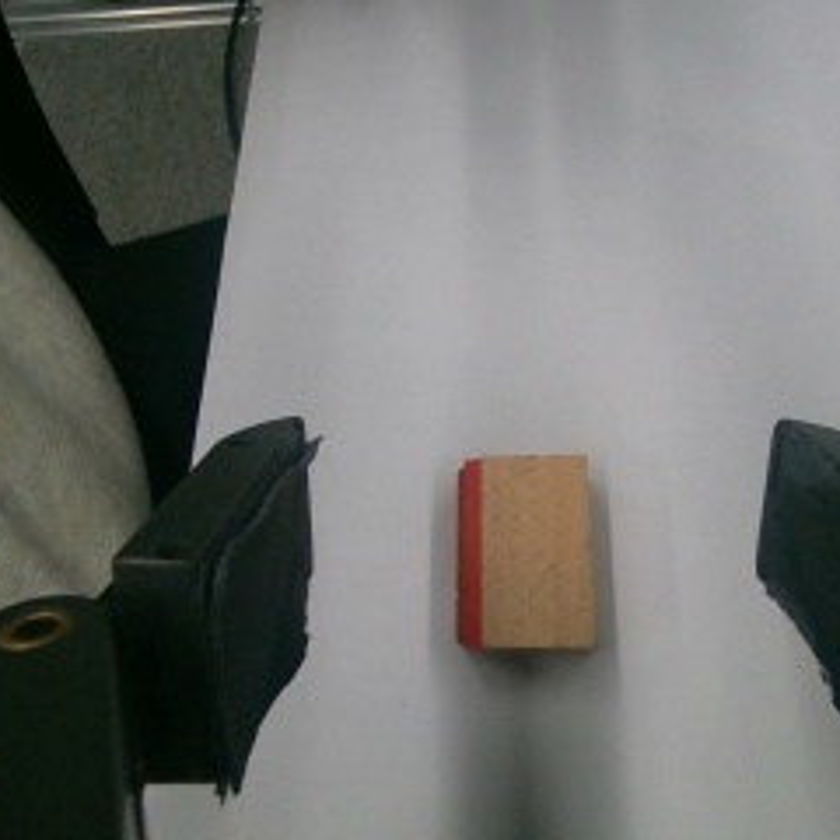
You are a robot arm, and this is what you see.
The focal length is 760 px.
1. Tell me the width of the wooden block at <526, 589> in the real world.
~0.9 inches
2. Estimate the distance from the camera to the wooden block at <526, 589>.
~5.4 inches
